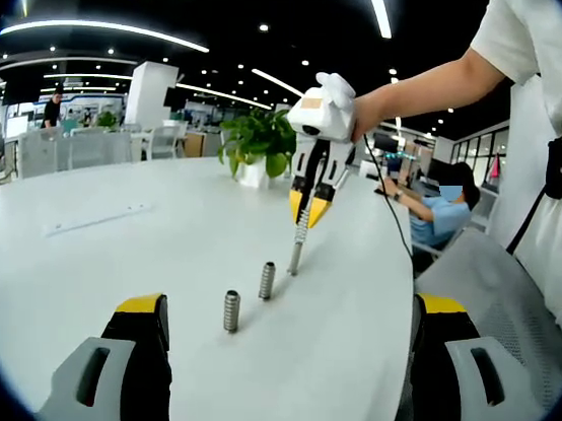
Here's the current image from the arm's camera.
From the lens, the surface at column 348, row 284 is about 13.0 inches away.
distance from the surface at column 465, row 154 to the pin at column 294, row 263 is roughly 260.0 inches
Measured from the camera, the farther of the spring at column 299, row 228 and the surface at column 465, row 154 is the surface at column 465, row 154.
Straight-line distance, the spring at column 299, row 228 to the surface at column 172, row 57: 236.4 inches.
